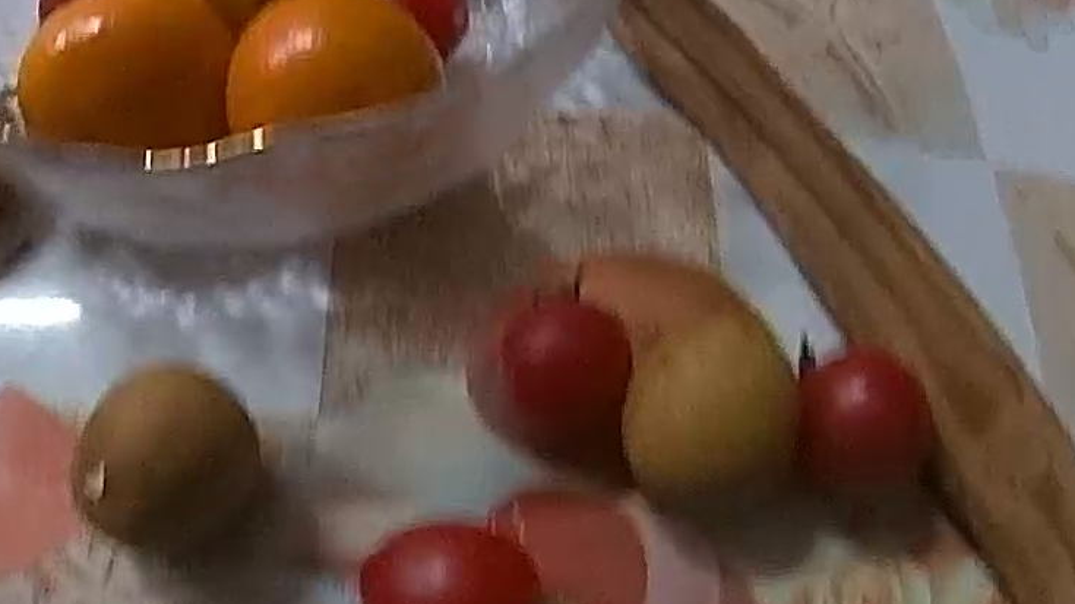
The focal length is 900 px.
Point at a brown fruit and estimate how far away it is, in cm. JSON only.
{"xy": [166, 458], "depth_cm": 11.2}
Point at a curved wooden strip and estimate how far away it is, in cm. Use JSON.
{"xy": [1008, 455], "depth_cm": 12.2}
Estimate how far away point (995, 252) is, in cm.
14.7
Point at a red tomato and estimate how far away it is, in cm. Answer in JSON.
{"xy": [451, 597], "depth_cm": 11.1}
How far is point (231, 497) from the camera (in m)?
0.12
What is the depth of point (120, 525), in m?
0.12
